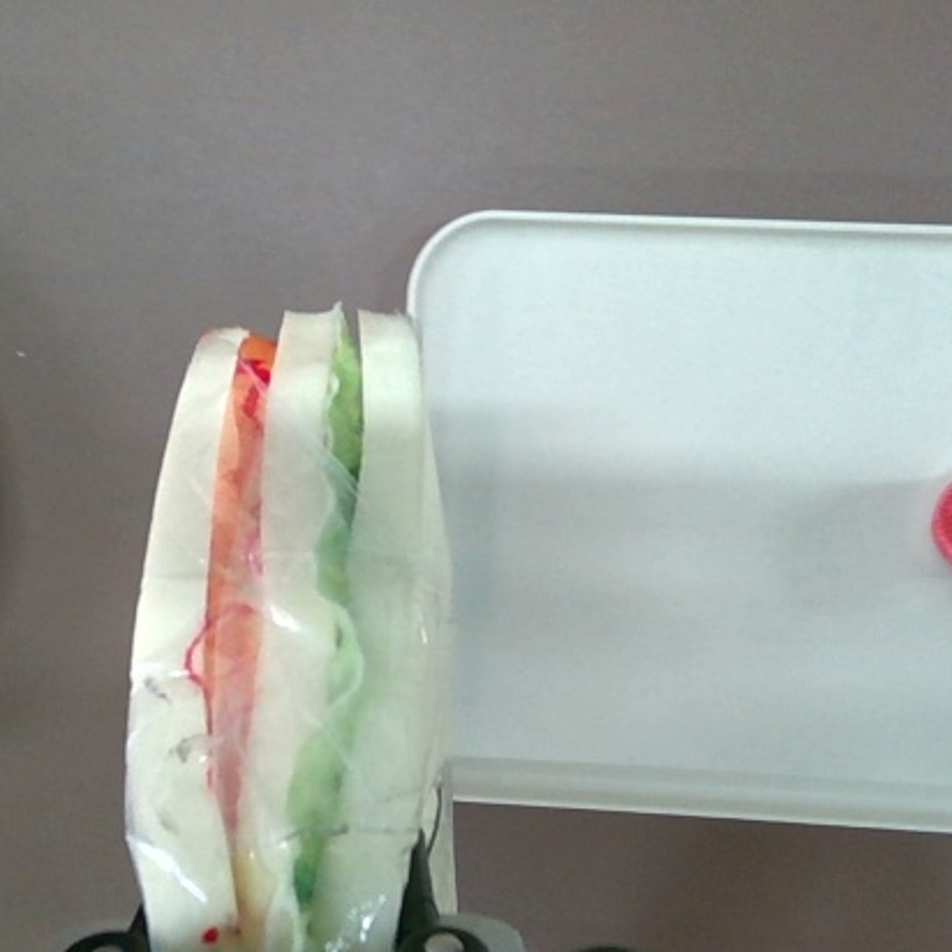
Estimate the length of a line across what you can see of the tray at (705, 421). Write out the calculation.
Actual size ≈ 26.3 cm
Opposite edges: (740, 817), (759, 221)
Size in the image = sqrt((759 - 740)^2 + (817 - 221)^2) = 596 px
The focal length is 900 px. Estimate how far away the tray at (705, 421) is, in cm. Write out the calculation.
Depth = focal length * actual size / size in the image = 900 * 26.3 / 596 = 39.7 cm
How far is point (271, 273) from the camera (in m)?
0.378
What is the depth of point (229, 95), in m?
0.361
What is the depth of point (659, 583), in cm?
39.4
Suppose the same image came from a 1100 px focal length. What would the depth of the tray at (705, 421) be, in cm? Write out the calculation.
Depth = focal length * actual size / size in the image = 1100 * 26.3 / 596 = 48.5 cm
